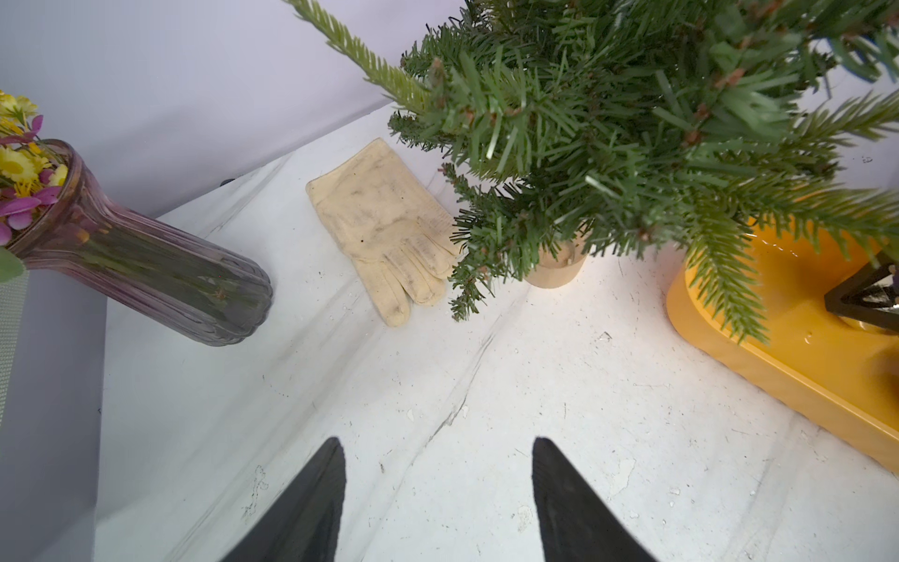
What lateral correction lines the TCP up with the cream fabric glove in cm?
With respect to the gripper tips, the lateral displacement of the cream fabric glove is 6.8 centimeters to the left.

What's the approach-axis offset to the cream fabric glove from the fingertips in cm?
The forward distance from the fingertips along the approach axis to the cream fabric glove is 32.4 centimeters.

